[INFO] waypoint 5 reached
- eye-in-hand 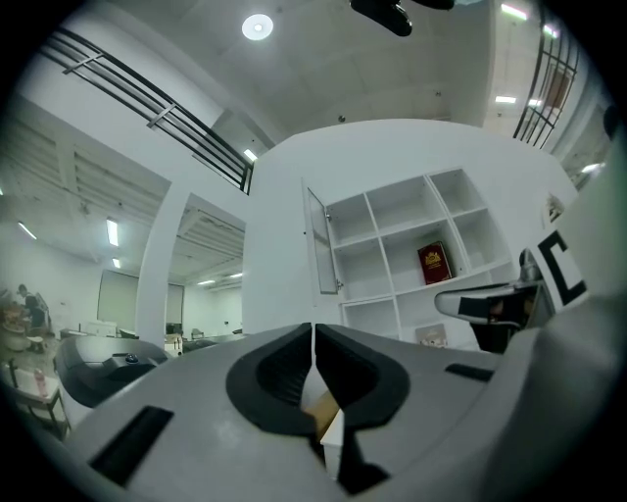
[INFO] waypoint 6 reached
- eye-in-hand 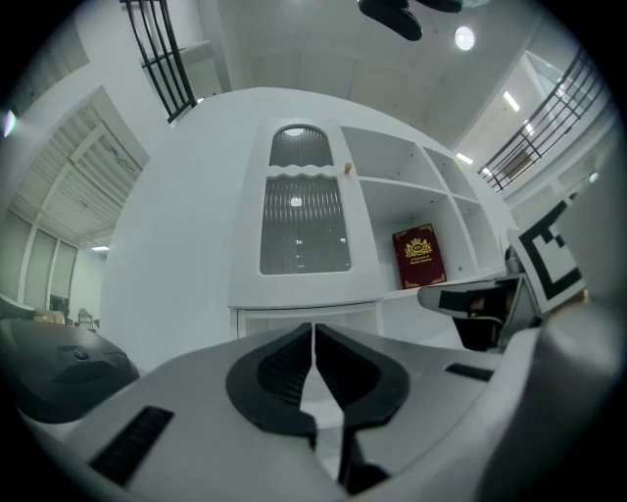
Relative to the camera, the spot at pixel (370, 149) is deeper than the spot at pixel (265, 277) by 1.1 feet.
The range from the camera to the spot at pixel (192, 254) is 1.7 feet.
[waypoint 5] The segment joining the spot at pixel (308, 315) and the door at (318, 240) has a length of 2.2 feet.
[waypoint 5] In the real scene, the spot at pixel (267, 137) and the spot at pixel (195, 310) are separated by 21.9 feet, point to point.
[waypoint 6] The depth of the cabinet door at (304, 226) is 1.0 feet.
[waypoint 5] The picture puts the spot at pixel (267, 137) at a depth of 10.0 feet.
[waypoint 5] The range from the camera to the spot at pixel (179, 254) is 9.5 feet.
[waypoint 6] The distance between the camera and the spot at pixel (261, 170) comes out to 1.1 feet.
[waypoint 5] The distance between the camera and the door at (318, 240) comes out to 2.3 feet.
